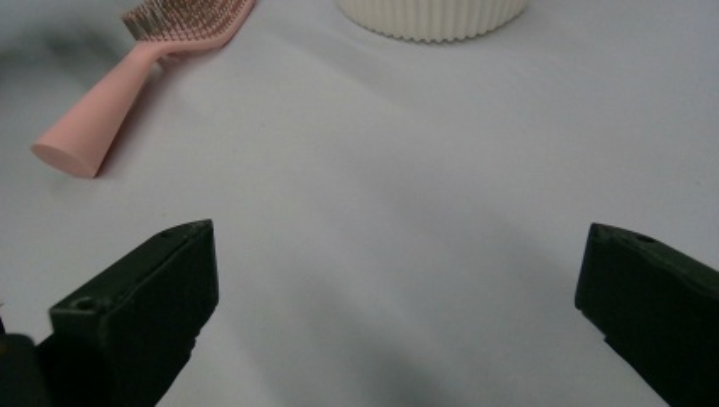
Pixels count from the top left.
Where in the image do you see a pink hairbrush, and how far from the camera (in metres)?

(128,68), 0.234 m

Estimate the camera's range to the spot at (331,78).

About 0.234 m

How far away does the cream ribbed basket sit from the point where this was shot?

About 0.225 m

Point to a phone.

I can't answer that: there isn't a phone in the photo.

